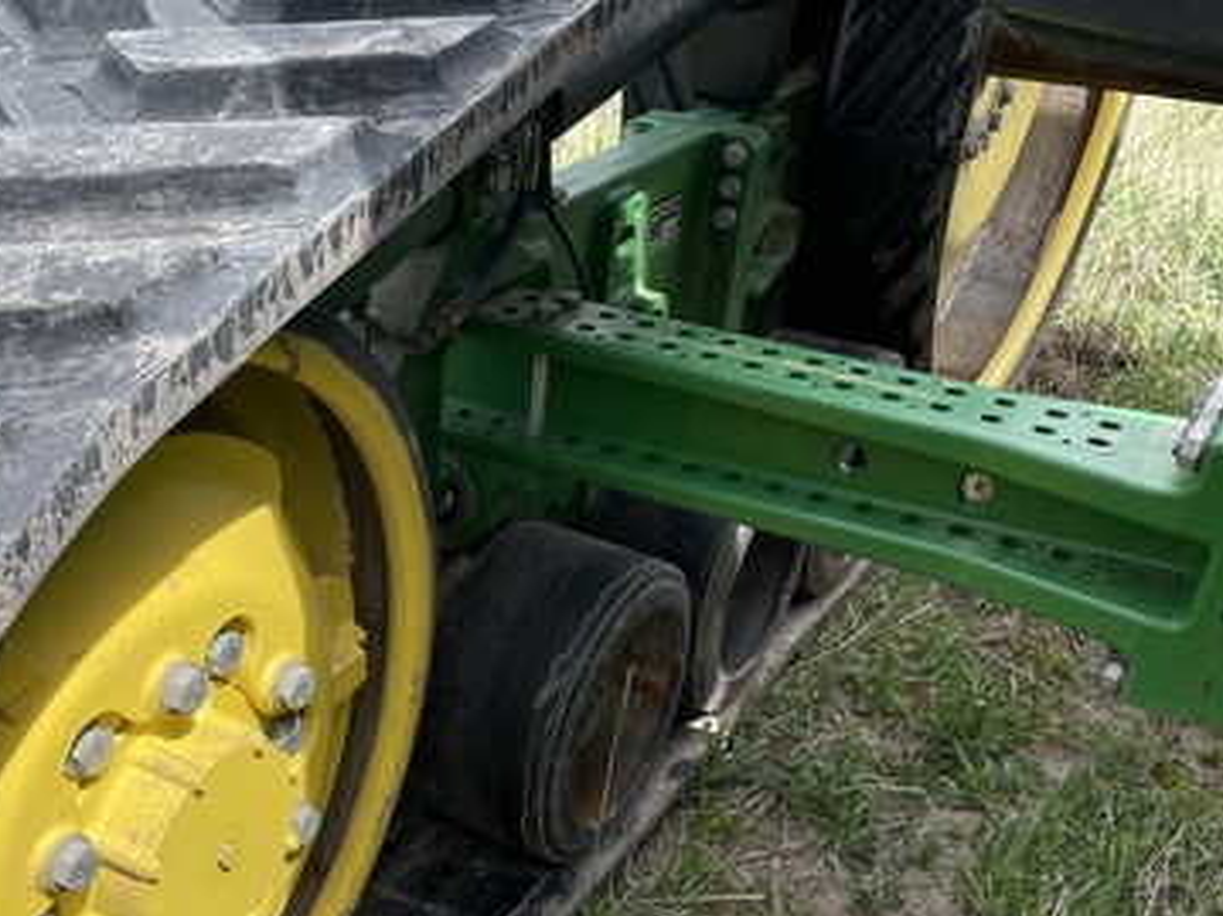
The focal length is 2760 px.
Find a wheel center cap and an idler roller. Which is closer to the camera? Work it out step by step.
Wheel center cap: at (189, 842), depth ≈ 228.0 cm
Idler roller: at (550, 686), depth ≈ 281.1 cm
Compare the depths: 228.0 < 281.1
Closer: wheel center cap
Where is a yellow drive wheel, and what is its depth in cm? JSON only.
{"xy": [137, 835], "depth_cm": 223.3}
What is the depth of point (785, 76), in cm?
327.8
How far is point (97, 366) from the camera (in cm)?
187.3
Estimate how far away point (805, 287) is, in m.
3.444
